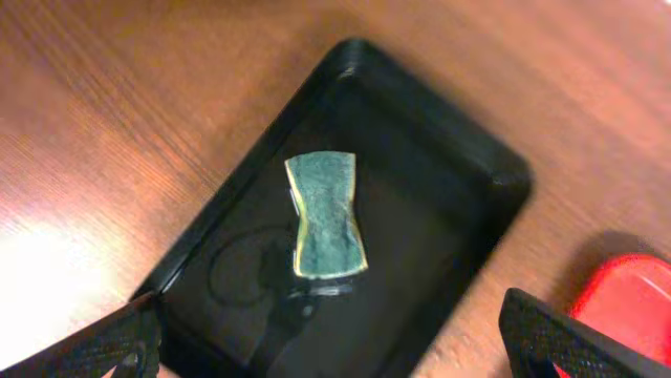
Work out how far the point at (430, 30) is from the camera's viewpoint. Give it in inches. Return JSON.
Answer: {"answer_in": 12.2}
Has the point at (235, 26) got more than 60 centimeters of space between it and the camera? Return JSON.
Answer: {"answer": false}
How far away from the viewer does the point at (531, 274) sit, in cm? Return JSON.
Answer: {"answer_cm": 29.1}
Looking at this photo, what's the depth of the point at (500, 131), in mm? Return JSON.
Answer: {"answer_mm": 304}
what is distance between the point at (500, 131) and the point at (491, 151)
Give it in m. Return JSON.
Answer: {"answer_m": 0.044}
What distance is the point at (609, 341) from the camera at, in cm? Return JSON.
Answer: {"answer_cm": 6.5}
